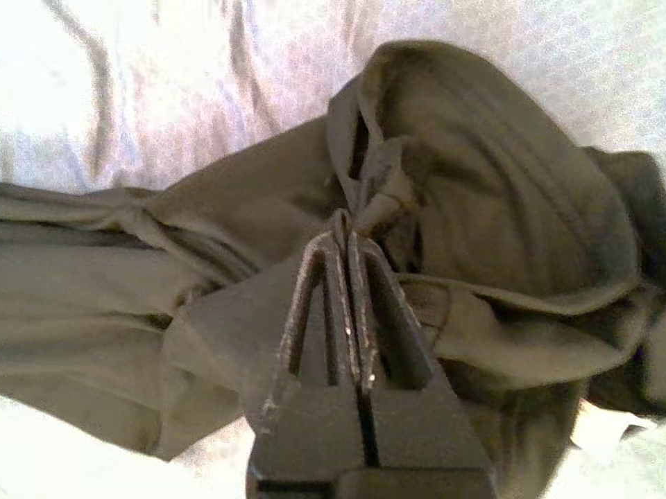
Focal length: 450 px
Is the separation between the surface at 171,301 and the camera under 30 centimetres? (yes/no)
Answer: Yes.
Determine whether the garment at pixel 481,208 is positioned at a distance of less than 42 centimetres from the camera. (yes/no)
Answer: Yes.
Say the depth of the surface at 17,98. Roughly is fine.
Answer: 24 centimetres.
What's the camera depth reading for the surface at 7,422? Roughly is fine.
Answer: 26 centimetres.
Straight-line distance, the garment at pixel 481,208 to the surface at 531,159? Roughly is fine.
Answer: 3 centimetres.
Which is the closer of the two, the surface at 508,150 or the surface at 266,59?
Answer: The surface at 508,150.
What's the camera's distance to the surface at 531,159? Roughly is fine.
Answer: 20 centimetres.
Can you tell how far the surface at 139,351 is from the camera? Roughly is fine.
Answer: 23 centimetres.
